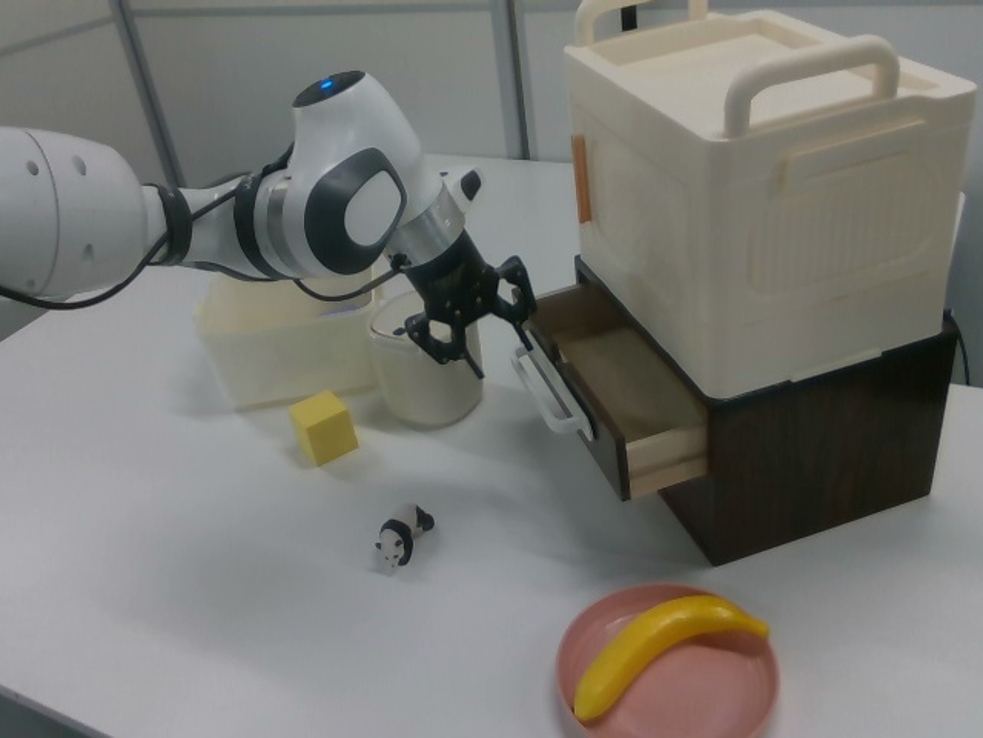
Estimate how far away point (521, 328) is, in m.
0.993
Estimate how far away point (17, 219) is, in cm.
54.8
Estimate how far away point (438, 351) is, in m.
0.975
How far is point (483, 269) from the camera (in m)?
0.926
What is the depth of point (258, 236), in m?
0.784
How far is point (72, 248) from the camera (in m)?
0.574
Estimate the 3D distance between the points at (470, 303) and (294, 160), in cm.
25.1
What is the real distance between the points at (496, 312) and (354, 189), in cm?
25.1
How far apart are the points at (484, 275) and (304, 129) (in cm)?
24.3
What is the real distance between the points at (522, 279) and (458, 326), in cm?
8.2
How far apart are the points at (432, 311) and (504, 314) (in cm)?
7.6
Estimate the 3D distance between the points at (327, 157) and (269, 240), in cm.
8.5
